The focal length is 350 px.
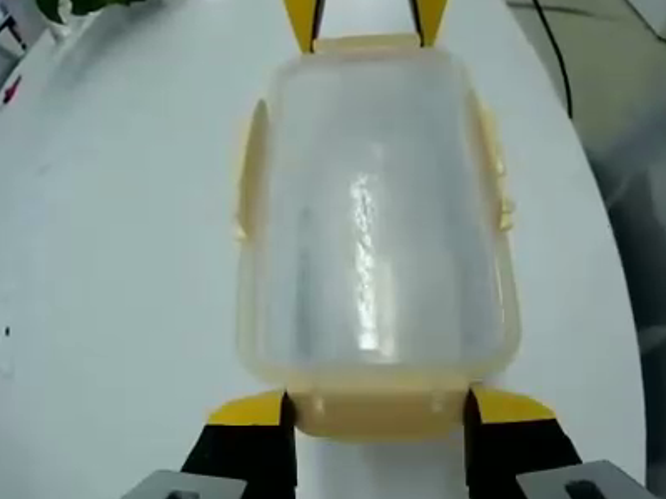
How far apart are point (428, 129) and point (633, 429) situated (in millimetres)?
255

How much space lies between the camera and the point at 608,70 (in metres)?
1.20

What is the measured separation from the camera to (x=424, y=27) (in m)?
0.17

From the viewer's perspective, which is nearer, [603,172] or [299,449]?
[299,449]

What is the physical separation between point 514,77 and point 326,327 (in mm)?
276

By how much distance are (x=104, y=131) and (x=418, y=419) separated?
43.3cm

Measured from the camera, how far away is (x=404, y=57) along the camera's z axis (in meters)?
0.18

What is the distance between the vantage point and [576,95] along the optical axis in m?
1.18

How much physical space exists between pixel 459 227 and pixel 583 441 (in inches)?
6.50

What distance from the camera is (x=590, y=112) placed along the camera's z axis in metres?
1.14

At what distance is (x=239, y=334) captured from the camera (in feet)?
0.72

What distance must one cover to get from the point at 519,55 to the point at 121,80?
1.620ft

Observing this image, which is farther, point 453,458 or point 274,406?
point 453,458

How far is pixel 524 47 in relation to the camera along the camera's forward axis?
284 millimetres

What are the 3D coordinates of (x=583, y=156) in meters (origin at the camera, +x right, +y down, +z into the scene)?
(0.203, -0.075, 0.229)

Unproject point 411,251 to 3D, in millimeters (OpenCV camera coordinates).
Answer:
(43, 1, 194)

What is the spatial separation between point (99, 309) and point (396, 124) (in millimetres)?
282

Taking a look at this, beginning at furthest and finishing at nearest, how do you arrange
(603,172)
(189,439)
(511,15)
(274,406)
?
1. (511,15)
2. (603,172)
3. (189,439)
4. (274,406)

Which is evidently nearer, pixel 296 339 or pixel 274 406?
pixel 274 406

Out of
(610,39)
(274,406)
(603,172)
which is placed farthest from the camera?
(610,39)

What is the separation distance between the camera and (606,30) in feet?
4.25

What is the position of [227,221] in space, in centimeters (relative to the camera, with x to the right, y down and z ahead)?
(-8.1, -2.1, 26.2)

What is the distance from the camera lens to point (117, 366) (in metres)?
0.23
